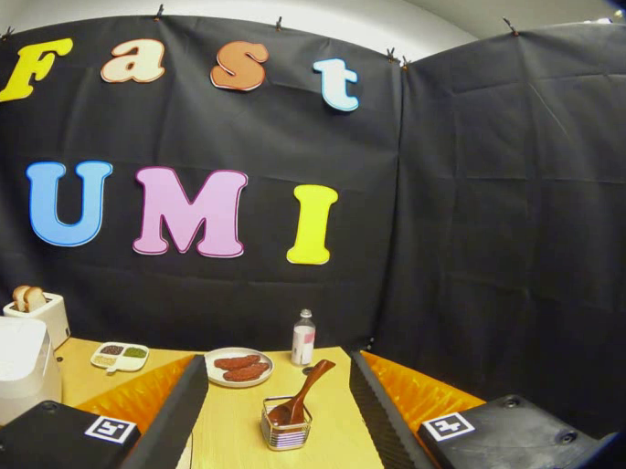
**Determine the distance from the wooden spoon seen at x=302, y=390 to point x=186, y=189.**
The segment joining the wooden spoon seen at x=302, y=390 and point x=186, y=189 has a length of 0.718 meters.

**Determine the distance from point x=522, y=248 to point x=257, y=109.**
The segment joining point x=522, y=248 and point x=257, y=109 has a length of 1.011 meters.

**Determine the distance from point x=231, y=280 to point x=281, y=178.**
The segment joining point x=231, y=280 and point x=281, y=178 has a length of 0.415 meters.

